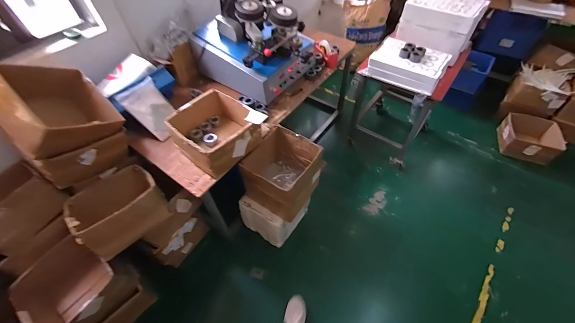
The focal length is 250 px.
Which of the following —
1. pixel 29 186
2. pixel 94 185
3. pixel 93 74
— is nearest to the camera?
pixel 29 186

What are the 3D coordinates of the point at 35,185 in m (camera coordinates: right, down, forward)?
(-1.016, 0.096, 1.019)

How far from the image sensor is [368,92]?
234.3cm

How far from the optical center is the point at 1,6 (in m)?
1.036

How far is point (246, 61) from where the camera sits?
1237 mm

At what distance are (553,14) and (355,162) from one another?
5.365ft

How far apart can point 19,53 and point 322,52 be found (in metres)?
1.488

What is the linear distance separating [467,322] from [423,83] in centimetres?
127.4

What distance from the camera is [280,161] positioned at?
4.918 ft

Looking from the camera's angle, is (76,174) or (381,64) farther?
(381,64)

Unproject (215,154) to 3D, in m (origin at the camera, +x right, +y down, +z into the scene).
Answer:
(-0.293, -0.030, 1.025)

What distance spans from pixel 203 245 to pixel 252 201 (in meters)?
0.460

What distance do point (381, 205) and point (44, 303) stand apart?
69.71 inches

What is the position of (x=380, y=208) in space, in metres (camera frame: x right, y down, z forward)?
(0.619, 0.316, 1.686)

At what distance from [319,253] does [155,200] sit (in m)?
1.306

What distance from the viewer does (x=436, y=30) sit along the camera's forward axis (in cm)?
143.1

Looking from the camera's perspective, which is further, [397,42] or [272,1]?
[397,42]

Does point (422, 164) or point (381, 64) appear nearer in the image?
point (381, 64)

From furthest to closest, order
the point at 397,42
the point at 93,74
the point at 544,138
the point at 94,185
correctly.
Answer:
the point at 544,138, the point at 397,42, the point at 93,74, the point at 94,185

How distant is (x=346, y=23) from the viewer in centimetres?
240.0

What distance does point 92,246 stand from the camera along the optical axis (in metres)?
0.970

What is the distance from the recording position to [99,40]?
127.8 centimetres

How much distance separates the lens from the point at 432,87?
4.343ft
